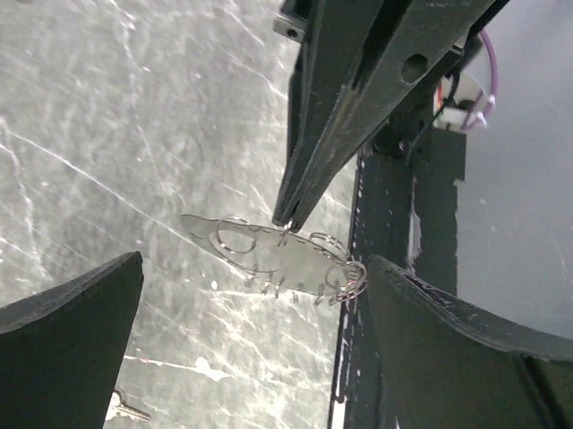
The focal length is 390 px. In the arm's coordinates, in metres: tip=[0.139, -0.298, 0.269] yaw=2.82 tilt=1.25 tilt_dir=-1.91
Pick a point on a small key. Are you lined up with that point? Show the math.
Small key: at (121, 408)
Spot straight below the gripper: (252, 325)
Offset right in the picture ≈ -0.122 m
Offset up in the picture ≈ -0.077 m
Picture right, in the arm's axes = (cos(yaw), sin(yaw)) = (cos(2.82), sin(2.82)) = (-0.949, 0.316)
Picture up, in the arm's axes = (-sin(yaw), cos(yaw)) = (-0.316, -0.949)
Move = offset right * picture right + offset up * picture up = -0.122 * (-0.949, 0.316) + (-0.077) * (-0.316, -0.949) = (0.140, 0.035) m
New position = tip + move = (0.139, -0.298) + (0.140, 0.035) = (0.279, -0.263) m
Distance to move = sqrt(0.140^2 + 0.035^2) = 0.144 m
Lined up (within 0.02 m)? 0.144 >= 0.02, so no
